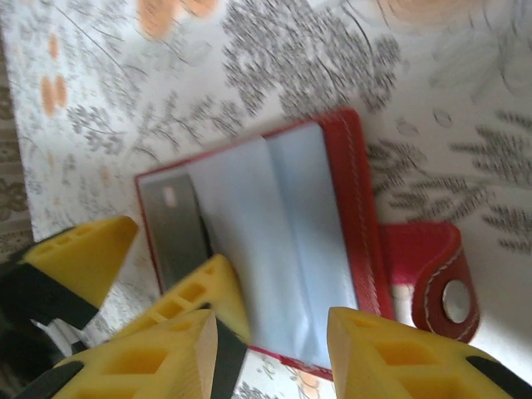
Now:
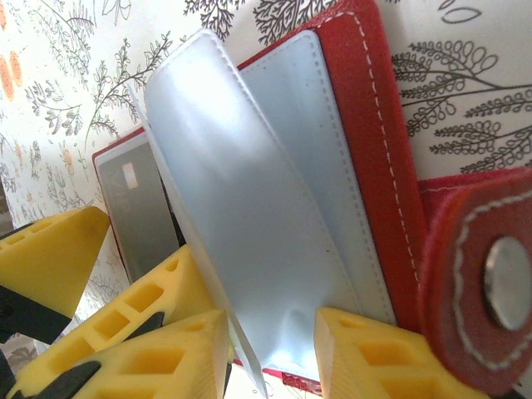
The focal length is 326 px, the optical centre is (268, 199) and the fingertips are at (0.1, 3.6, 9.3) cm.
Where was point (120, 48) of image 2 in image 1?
[168, 97]
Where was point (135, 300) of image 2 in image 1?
[185, 294]
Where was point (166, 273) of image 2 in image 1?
[206, 275]
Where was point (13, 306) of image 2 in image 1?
[56, 295]
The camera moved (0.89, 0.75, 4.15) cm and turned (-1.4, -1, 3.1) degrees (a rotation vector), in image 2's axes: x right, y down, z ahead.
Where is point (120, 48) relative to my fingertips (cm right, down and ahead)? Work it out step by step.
Match in image 1: (168, 97)
Lens distortion: small
Corrected for the turn = (168, 97) rotated by (1.4, 1, -3.1) degrees = (168, 94)
Disparity in x = 168 - 120 = 48 px
Pixels from centre = 168 - 268 = -100 px
Depth = (focal length * move right - pixels from centre * move ahead) / disparity = (326 * 0.89 - (-100) * 4.15) / 48 = (290.14 - (-415)) / 48 = 705.14 / 48 = 14.7 cm
Right of the camera ~ -6.8 cm
Down from the camera ~ -6.9 cm
From the fingertips = (right, down, depth) - fingertips = (-6.8, -6.9, 14.7) - (0.1, 3.6, 9.3) = (-6.9, -10.5, 5.4) cm
Between the fingers? no
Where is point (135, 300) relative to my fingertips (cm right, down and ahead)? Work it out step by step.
Match in image 1: (185, 294)
Lens distortion: small
Corrected for the turn = (185, 294) rotated by (1.4, 1, -3.1) degrees = (197, 289)
Disparity in x = 197 - 135 = 62 px
Pixels from centre = 197 - 268 = -71 px
Depth = (focal length * move right - pixels from centre * move ahead) / disparity = (326 * 0.89 - (-71) * 4.15) / 62 = (290.14 - (-294.65)) / 62 = 584.79 / 62 = 9.4 cm
Right of the camera = (x - centre x) * depth / focal length = (135 - 268) * 9.4 / 326 = -3.8 cm
Down from the camera = (y - centre y) * depth / focal length = (300 - 199) * 9.4 / 326 = 2.9 cm
From the fingertips = (right, down, depth) - fingertips = (-3.8, 2.9, 9.4) - (0.1, 3.6, 9.3) = (-3.9, -0.7, 0.1) cm
Between the fingers? maybe
